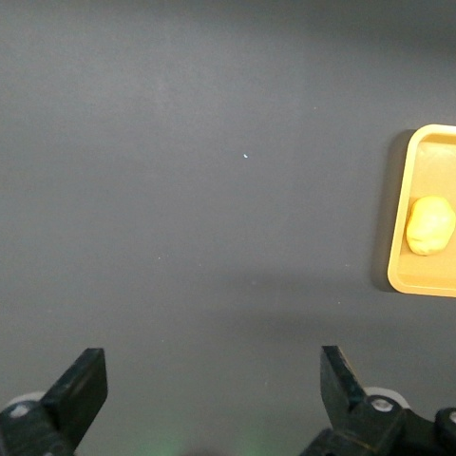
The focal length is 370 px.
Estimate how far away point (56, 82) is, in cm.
55.3
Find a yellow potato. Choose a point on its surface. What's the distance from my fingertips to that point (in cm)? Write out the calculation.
Where the fingertips would meet: pixel (214, 371), depth ≈ 16.4 cm
Yellow potato: pixel (431, 222), depth ≈ 54.4 cm
Forward = object depth - fingertip depth = 54.4 - 16.4 = 38.0 cm
Right of the fingertips ≈ 29.9 cm
Down from the fingertips ≈ -7.6 cm
Straight-line distance = √(forward² + right² + down²) = √(38.0² + 29.9² + (-7.6)²) = 48.9 cm
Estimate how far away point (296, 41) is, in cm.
54.7
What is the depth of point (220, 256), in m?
0.602
